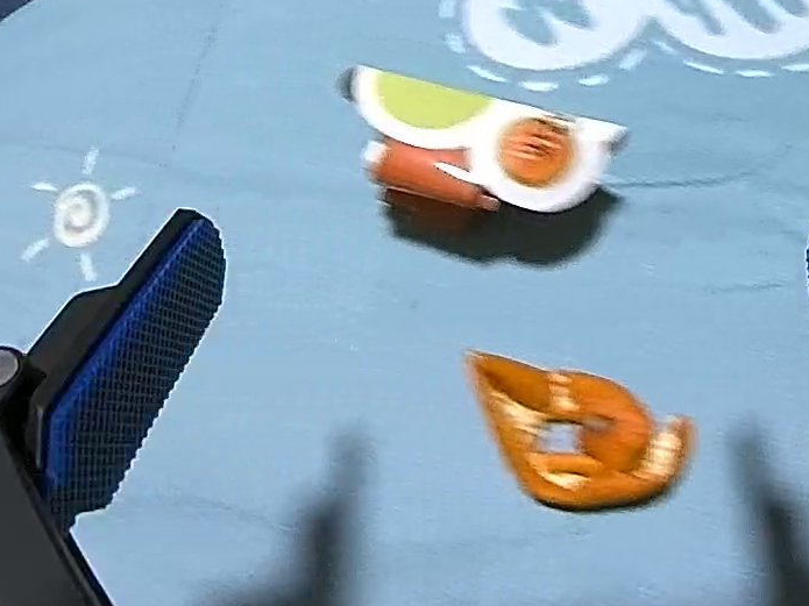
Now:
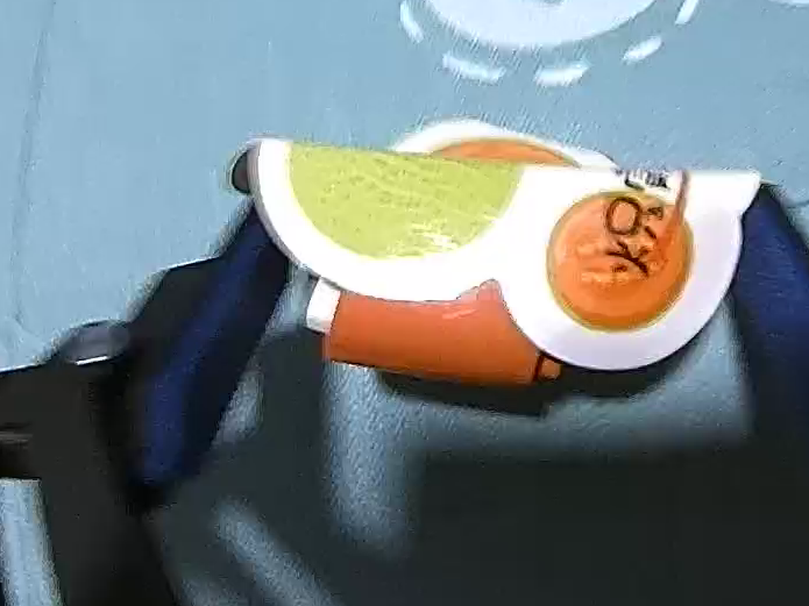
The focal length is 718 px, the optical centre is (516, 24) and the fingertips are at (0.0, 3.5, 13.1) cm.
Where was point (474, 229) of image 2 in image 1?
[461, 120]
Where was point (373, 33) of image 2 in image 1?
[427, 45]
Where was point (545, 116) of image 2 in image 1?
[521, 100]
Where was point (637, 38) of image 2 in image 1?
[591, 73]
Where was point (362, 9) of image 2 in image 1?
[423, 31]
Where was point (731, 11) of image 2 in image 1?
[659, 68]
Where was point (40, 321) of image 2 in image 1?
[180, 170]
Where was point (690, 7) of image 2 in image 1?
[632, 61]
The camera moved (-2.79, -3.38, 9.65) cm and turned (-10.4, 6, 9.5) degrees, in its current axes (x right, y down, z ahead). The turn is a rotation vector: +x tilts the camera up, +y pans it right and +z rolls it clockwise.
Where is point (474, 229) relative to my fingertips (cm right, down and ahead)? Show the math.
In image 1: (461, 120)
Lens distortion: small
Corrected for the turn = (461, 120) rotated by (10.4, -6, -9.5) degrees = (391, 4)
Shift in y = 4 − 229 = -225 px
Pixels from centre = 4 − 24 = -20 px
Depth = (focal length × move down − pixels from centre × move ahead) / shift = (718 × (-3.38) − (-20) × 9.65) / (-225) = (-2426.84 − (-193)) / (-225) = -2233.84 / (-225) = 9.9 cm
Right of the camera = (x − centre x) × depth / focal length = (474 − 516) × 9.9 / 718 = -0.6 cm
Down from the camera = (y − centre y) × depth / focal length = (229 − 24) × 9.9 / 718 = 2.8 cm
From the fingertips = (right, down, depth) − fingertips = (-0.6, 2.8, 9.9) − (0.0, 3.5, 13.1) = (-0.6, -0.7, -3.2) cm
Between the fingers? maybe
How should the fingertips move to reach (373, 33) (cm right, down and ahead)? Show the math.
In image 1: (427, 45)
Lens distortion: small
Corrected for the turn = (427, 45) rotated by (10.4, -6, -9.5) degrees = (342, -65)
Shift in y = -65 − 33 = -98 px
Pixels from centre = -65 − 24 = -89 px
Depth = (focal length × move down − pixels from centre × move ahead) / shift = (718 × (-3.38) − (-89) × 9.65) / (-98) = (-2426.84 − (-858.85)) / (-98) = -1567.99 / (-98) = 16.0 cm
Right of the camera = (x − centre x) × depth / focal length = (373 − 516) × 16.0 / 718 = -3.2 cm
Down from the camera = (y − centre y) × depth / focal length = (33 − 24) × 16.0 / 718 = 0.2 cm
From the fingertips = (right, down, depth) − fingertips = (-3.2, 0.2, 16.0) − (0.0, 3.5, 13.1) = (-3.2, -3.3, 2.9) cm
Between the fingers? no
